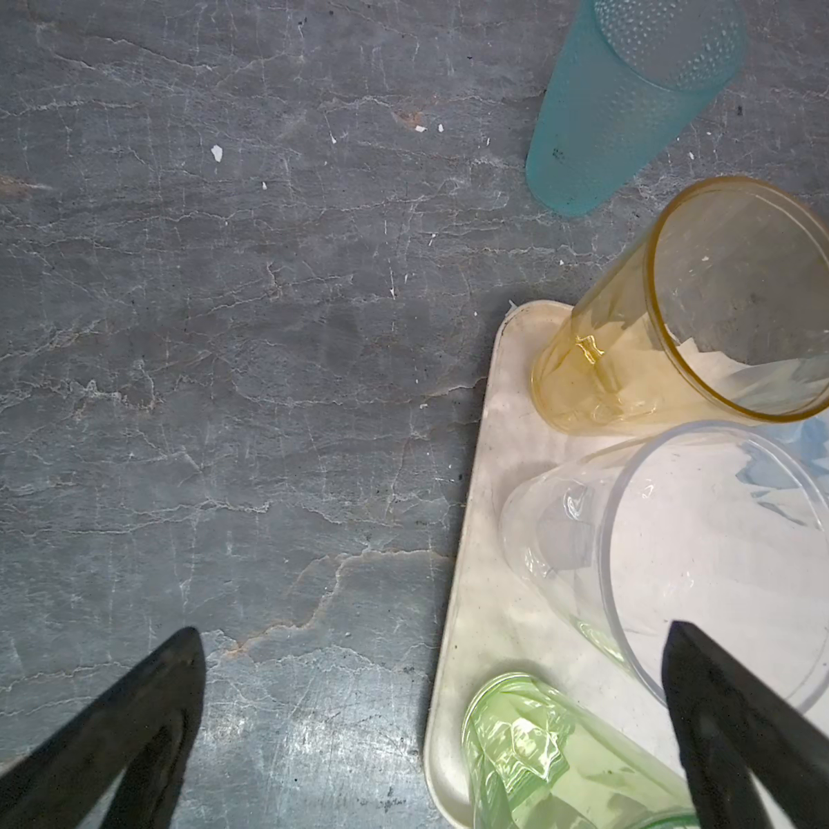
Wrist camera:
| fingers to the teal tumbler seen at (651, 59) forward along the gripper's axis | 18.9 cm |
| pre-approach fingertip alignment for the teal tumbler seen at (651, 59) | Right by 9.7 cm; up by 12.1 cm |
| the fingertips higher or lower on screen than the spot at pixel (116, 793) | Higher |
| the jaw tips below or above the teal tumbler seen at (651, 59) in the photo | Below |
